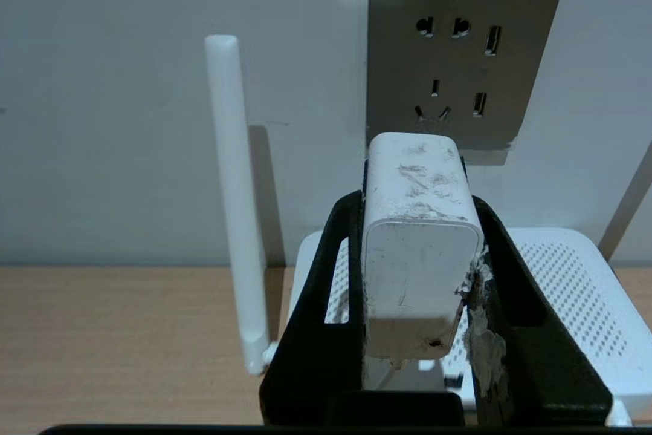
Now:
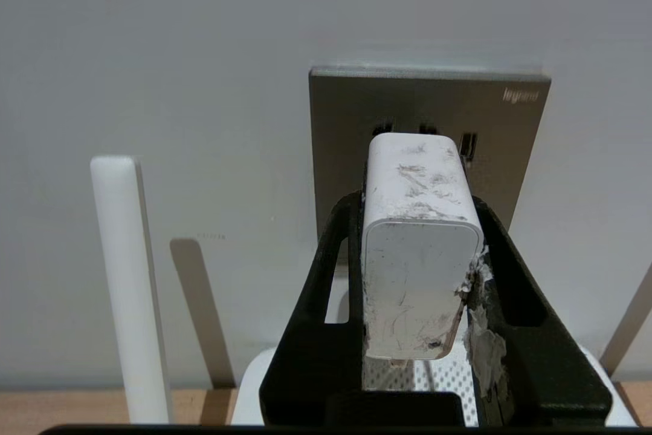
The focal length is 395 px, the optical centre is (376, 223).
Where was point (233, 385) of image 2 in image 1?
[285, 265]
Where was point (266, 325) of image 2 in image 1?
[316, 208]
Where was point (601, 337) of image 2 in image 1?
[598, 225]
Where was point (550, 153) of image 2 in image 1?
[562, 49]
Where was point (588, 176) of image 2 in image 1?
[593, 70]
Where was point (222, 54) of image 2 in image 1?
out of view
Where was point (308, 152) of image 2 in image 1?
[361, 46]
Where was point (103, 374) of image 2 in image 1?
[180, 253]
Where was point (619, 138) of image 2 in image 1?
[620, 35]
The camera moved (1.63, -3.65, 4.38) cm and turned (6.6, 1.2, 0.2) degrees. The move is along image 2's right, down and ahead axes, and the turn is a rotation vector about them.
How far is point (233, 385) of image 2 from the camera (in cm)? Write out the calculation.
Same point in image 1: (285, 265)
Lens distortion: small
Corrected for the turn = (285, 265) rotated by (-6.6, -1.2, -0.2) degrees = (275, 312)
Shift in y = 312 - 385 = -73 px
Pixels from centre = 312 - 223 = 89 px
Depth = (focal length * move down - pixels from centre * move ahead) / shift = (395 * (-3.65) - 89 * 4.38) / (-73) = (-1441.75 - 389.82) / (-73) = -1831.57 / (-73) = 25.1 cm
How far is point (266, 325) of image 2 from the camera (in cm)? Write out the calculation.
Same point in image 1: (316, 208)
Lens distortion: small
Corrected for the turn = (316, 208) rotated by (-6.6, -1.2, -0.2) degrees = (307, 254)
Shift in y = 254 - 325 = -71 px
Pixels from centre = 254 - 223 = 31 px
Depth = (focal length * move down - pixels from centre * move ahead) / shift = (395 * (-3.65) - 31 * 4.38) / (-71) = (-1441.75 - 135.78) / (-71) = -1577.53 / (-71) = 22.2 cm
